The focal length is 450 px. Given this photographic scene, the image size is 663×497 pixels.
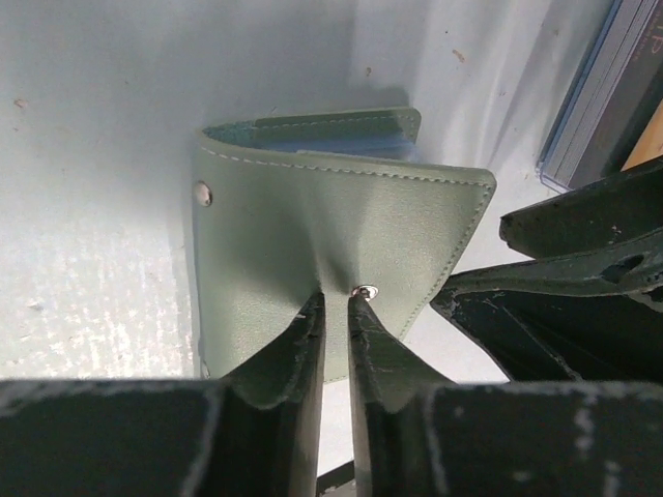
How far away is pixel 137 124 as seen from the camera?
107 mm

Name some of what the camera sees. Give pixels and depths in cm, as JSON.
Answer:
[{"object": "card holder", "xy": [313, 217], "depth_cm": 12.4}]

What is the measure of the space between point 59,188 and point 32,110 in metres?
0.019

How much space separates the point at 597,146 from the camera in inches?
7.46

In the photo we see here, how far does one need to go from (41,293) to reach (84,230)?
0.84 inches

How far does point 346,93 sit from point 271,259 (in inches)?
2.13

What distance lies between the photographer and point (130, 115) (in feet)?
0.346

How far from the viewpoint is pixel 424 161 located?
6.54 inches

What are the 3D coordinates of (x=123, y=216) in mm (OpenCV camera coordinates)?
(-55, -8, 118)

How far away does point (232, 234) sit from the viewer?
12.5 cm

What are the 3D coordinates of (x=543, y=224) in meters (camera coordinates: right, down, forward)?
(0.083, -0.009, 0.172)

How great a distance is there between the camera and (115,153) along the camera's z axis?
108 millimetres

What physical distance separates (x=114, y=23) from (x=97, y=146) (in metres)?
0.028

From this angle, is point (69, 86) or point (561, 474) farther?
point (69, 86)

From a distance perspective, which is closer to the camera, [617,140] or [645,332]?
[645,332]

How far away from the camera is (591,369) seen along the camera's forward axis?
118 mm

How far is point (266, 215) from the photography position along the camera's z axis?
0.122m
